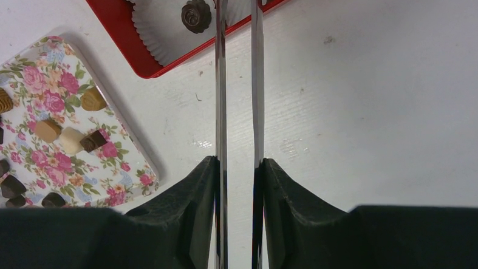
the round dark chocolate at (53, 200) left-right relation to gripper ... Left
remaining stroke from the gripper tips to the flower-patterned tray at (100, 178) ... 10 cm
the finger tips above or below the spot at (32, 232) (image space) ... Above
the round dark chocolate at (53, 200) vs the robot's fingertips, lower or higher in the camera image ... Lower
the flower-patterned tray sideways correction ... 20 cm to the left
